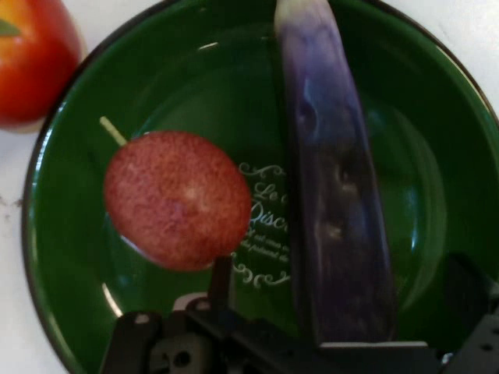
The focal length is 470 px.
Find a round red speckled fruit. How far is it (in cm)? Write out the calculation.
Position in the image: (178, 199)
Opposite edges: (119, 149), (237, 247)
Apparent size = √((237 - 119)² + (247 - 149)²) = 153 px
Physical size ≈ 6.6 cm
Depth = focal length · physical size / apparent size = 470 · 6.6 / 153 = 20.3 cm
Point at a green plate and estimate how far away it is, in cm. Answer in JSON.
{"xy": [86, 257], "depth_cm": 24.0}
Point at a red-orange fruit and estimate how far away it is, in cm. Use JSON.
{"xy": [31, 63], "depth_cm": 20.5}
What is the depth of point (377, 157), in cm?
24.3
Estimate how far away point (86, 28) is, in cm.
25.8
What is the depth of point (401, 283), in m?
0.240
